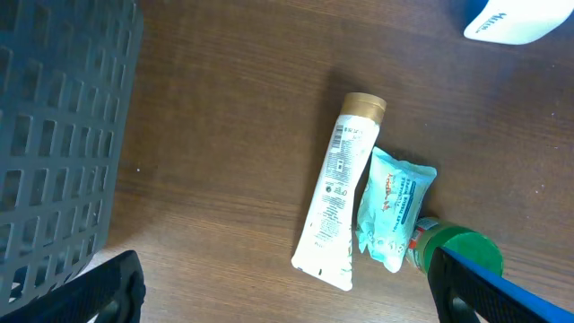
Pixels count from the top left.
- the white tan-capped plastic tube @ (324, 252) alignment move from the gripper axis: 4 centimetres right, 16 centimetres down
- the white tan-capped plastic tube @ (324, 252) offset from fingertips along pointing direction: 18 centimetres
